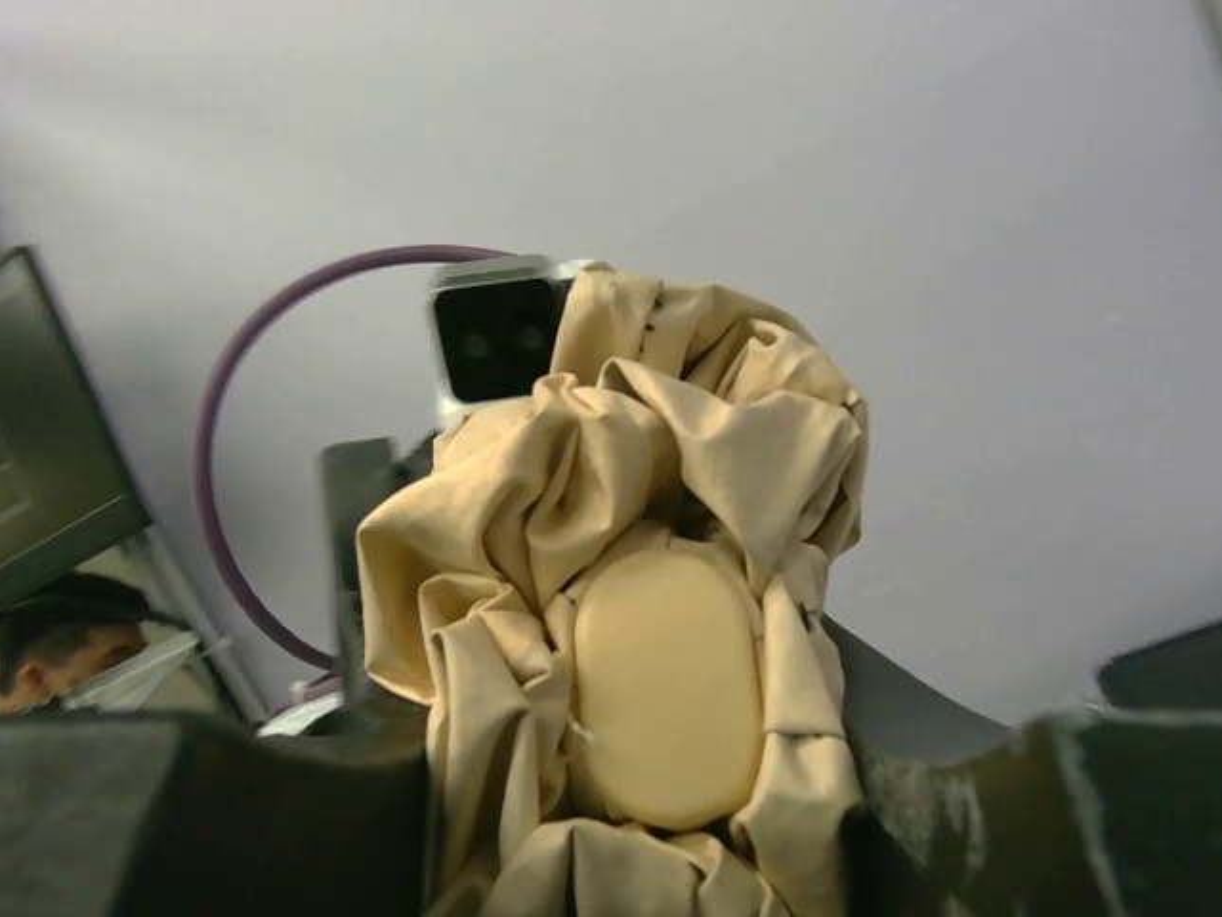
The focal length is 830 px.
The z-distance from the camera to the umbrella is 0.097 m.
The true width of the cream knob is 0.018 m.
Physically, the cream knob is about 0.028 m in length.
